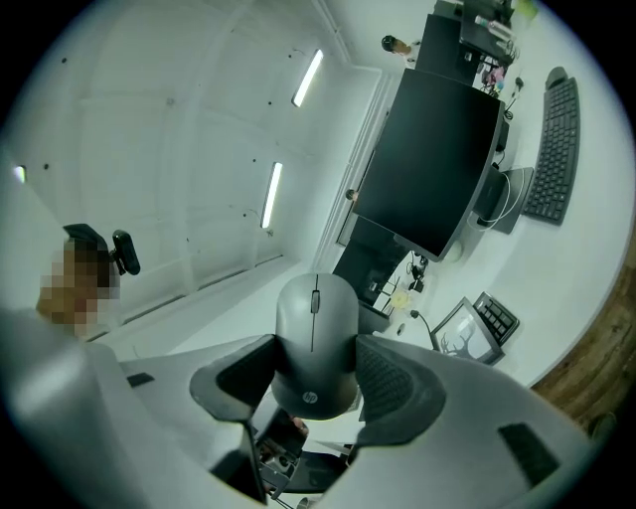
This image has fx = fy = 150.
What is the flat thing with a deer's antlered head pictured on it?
It looks like a framed picture or a small screen standing on the desk.
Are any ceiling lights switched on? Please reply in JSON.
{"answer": true}
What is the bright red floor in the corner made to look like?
It's brown, with a wood look.
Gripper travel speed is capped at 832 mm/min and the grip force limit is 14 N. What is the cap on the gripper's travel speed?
832 mm/min
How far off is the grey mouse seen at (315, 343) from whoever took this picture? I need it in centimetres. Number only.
10
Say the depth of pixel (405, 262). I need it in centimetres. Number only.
100
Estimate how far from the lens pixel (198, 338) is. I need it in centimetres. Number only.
166
